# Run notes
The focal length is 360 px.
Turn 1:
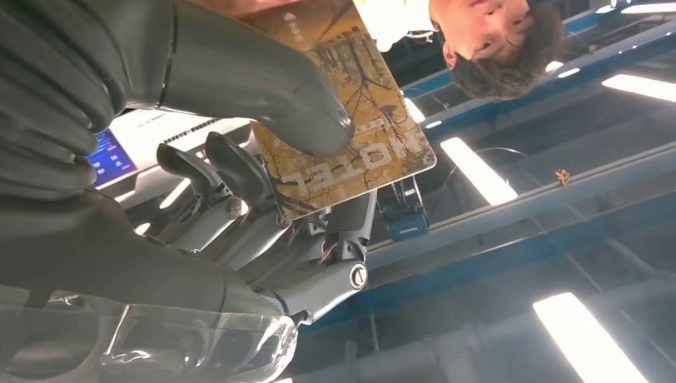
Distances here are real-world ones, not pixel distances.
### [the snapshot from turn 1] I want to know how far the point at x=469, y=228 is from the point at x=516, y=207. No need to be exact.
As the crow flies, the point at x=469, y=228 to the point at x=516, y=207 is 34 centimetres.

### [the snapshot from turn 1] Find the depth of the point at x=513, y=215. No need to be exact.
The estimated depth of the point at x=513, y=215 from the camera is 240 centimetres.

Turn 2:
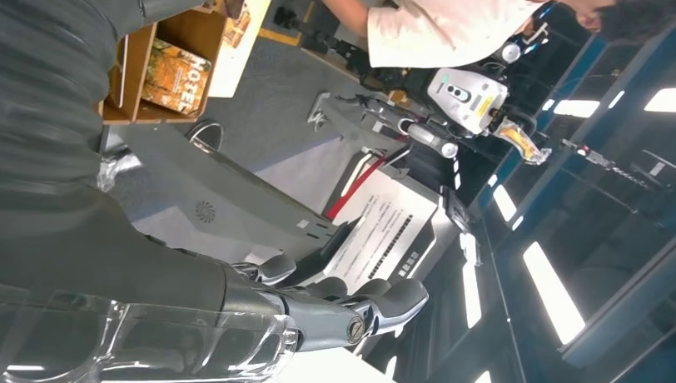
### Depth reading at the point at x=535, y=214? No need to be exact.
The range from the camera to the point at x=535, y=214 is 415 centimetres.

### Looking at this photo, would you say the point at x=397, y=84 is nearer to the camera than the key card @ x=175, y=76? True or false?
false

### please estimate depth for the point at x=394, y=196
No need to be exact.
Measured from the camera, the point at x=394, y=196 is 793 centimetres away.

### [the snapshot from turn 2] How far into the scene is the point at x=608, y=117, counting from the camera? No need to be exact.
The distance between the camera and the point at x=608, y=117 comes out to 377 centimetres.

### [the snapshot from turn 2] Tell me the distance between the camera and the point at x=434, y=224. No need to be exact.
The photo places the point at x=434, y=224 at a depth of 771 centimetres.

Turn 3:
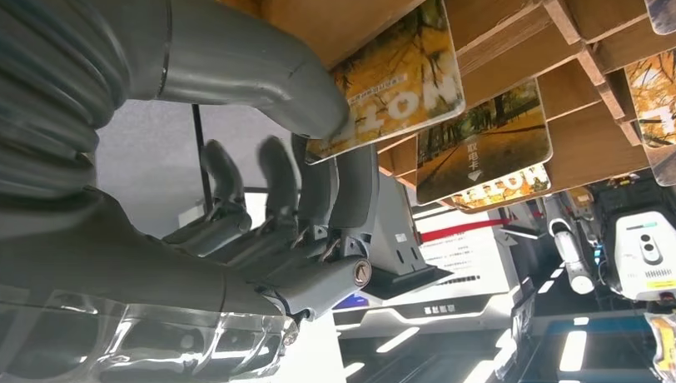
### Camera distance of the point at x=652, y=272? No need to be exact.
Seen from the camera, the point at x=652, y=272 lies at a depth of 151 centimetres.

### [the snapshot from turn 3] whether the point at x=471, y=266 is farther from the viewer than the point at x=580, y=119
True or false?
true

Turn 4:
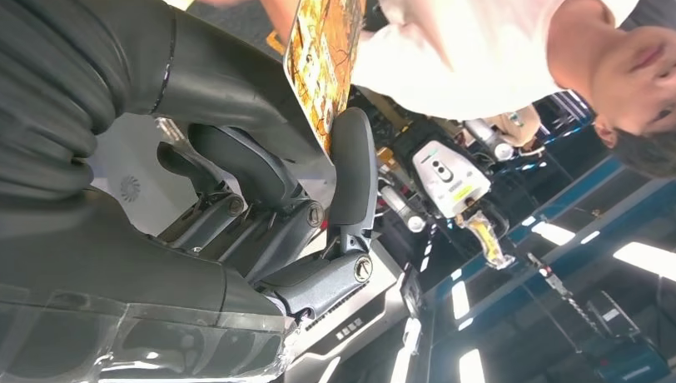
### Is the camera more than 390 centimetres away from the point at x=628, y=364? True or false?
false

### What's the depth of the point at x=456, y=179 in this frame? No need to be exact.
The camera is separated from the point at x=456, y=179 by 184 centimetres.

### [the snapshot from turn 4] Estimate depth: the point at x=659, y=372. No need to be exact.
The point at x=659, y=372 appears at a camera distance of 157 centimetres.

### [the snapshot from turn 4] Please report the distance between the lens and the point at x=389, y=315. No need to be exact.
The distance between the lens and the point at x=389, y=315 is 741 centimetres.

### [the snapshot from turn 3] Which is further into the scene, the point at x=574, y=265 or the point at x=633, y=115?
From the camera's viewpoint, the farther of the point at x=574, y=265 and the point at x=633, y=115 is the point at x=574, y=265.

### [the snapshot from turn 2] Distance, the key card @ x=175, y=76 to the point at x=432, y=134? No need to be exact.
The actual distance between the key card @ x=175, y=76 and the point at x=432, y=134 is close to 191 centimetres.

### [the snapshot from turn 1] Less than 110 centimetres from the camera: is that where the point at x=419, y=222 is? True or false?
false

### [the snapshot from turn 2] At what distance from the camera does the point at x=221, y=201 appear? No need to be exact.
The point at x=221, y=201 lies at roughly 138 centimetres from the camera.

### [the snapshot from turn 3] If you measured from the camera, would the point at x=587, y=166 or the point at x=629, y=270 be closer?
The point at x=587, y=166 and the point at x=629, y=270 differ in depth, and the closer of them is the point at x=587, y=166.

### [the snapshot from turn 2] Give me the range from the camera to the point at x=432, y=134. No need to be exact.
The point at x=432, y=134 has a depth from the camera of 208 centimetres.

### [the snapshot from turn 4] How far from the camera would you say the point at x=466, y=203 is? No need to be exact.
The point at x=466, y=203 sits 188 centimetres from the camera.

